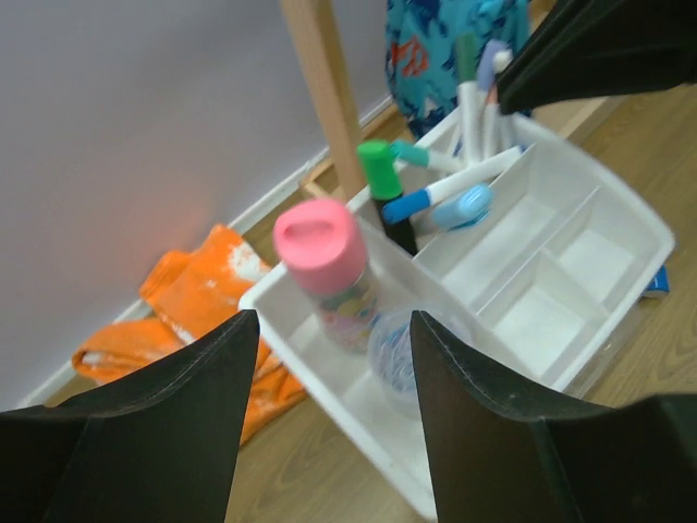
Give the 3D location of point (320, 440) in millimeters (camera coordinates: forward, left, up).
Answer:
(476, 34, -195)

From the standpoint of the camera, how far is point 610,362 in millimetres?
451

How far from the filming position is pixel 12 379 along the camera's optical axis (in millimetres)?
572

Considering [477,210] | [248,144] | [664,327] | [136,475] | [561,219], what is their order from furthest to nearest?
[248,144]
[664,327]
[561,219]
[477,210]
[136,475]

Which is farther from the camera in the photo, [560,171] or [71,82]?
[71,82]

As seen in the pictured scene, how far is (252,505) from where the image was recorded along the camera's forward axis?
457 mm

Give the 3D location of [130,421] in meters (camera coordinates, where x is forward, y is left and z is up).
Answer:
(0.062, 0.032, -0.023)

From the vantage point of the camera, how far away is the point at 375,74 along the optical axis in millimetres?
675

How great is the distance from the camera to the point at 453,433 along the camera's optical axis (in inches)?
3.59

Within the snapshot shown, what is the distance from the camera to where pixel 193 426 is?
0.284 ft

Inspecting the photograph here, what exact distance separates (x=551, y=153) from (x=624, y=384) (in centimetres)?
29.1

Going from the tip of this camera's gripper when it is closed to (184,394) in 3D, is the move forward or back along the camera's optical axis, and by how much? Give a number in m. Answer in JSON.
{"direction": "back", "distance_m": 0.067}

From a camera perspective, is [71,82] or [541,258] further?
[71,82]

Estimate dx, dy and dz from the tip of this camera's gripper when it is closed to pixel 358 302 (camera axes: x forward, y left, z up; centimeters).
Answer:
(9.4, -1.1, -0.1)

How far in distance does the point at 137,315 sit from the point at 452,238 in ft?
1.686

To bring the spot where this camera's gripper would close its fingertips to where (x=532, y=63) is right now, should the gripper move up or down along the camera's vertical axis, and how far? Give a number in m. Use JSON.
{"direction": "up", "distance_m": 0.118}

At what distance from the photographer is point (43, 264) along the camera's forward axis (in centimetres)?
51.3

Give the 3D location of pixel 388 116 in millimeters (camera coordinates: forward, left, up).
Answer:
(661, -57, 234)

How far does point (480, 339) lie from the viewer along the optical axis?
0.864ft

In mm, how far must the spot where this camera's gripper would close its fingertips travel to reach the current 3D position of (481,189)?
126

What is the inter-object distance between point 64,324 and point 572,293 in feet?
2.026

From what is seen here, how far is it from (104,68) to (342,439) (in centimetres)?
47.0

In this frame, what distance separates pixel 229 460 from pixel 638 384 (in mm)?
468

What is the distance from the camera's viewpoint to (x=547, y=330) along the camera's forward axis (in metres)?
0.283

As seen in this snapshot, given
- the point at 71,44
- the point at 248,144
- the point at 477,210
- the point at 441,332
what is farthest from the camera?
the point at 248,144

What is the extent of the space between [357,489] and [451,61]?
41.9cm

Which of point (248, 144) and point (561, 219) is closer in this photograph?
point (561, 219)
